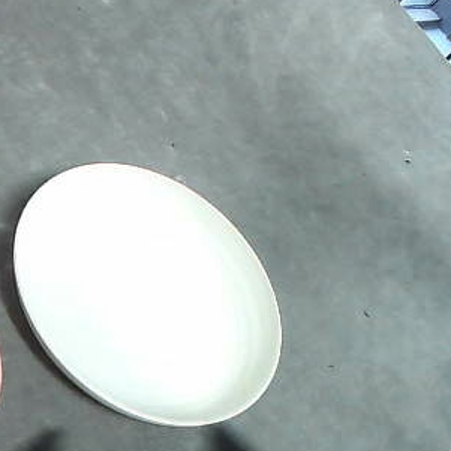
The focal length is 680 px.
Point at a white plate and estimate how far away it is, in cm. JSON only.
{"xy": [147, 295], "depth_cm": 47.2}
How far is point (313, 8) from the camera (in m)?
0.84
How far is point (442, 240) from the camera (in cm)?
70.5
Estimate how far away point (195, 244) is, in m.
0.52
